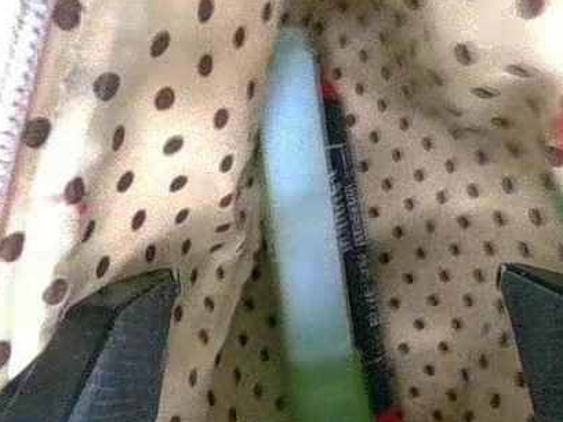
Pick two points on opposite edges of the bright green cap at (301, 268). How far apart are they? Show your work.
True size: about 1.7 cm
Edge pixels: (277, 272), (342, 262)
Size in the image = sqrt((342 - 277)^2 + (272 - 262)^2) = 66 px
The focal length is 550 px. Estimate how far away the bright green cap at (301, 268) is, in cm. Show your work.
Depth = focal length * true size / size in the image = 550 * 1.7 / 66 = 14.2 cm
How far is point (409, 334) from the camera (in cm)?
16.1
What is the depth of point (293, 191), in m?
0.14
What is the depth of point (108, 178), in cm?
8.3
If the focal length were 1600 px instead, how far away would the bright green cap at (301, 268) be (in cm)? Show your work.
Depth = focal length * true size / size in the image = 1600 * 1.7 / 66 = 41.2 cm
